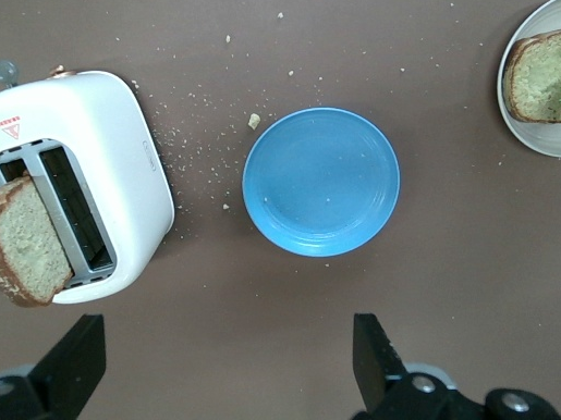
- How much reach is still needed along the approach axis to get level with the blue plate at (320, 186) (centimetres)?
- 38.9 centimetres
- How far forward of the tool tip is the toaster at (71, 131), along the tool axis (centimetres)?
- 22.2 centimetres
- Right or left: which way to slide the gripper toward the toaster?
- Left
- Check: the blue plate lies to the left of the end effector? Return a boolean.
- False
- How much further along its pointing direction must the tool tip go to reach the level of the bread slice at (25, 259) (centimetres)?
- 19.3 centimetres
